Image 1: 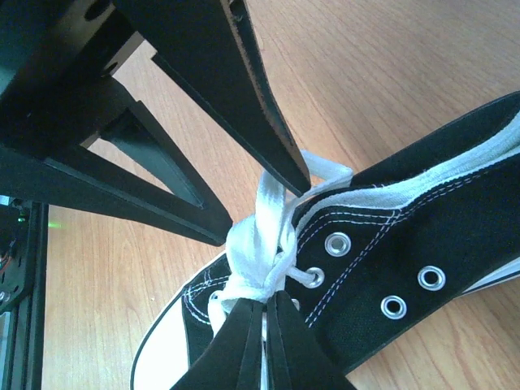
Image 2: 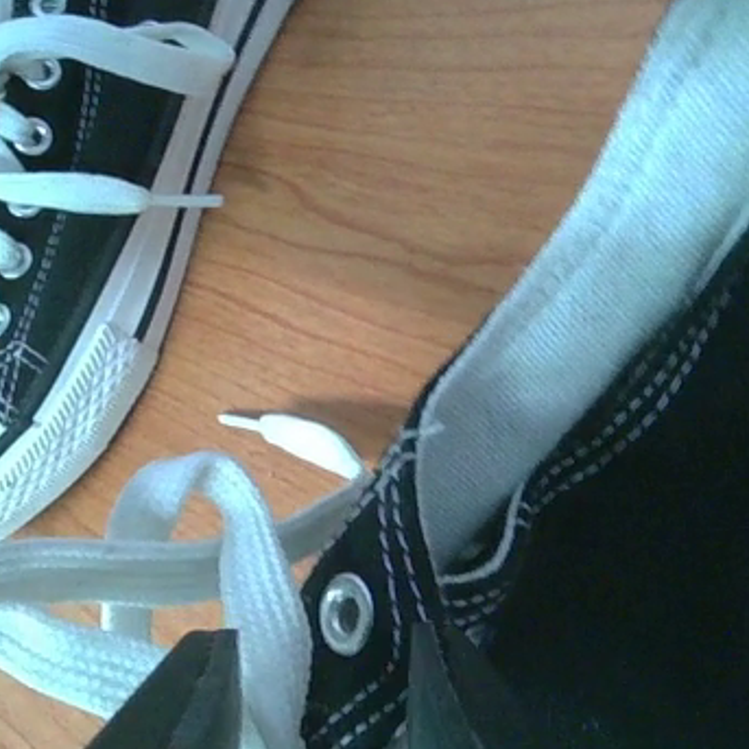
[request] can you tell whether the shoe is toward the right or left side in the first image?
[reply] right
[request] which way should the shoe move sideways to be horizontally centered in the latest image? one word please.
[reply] right
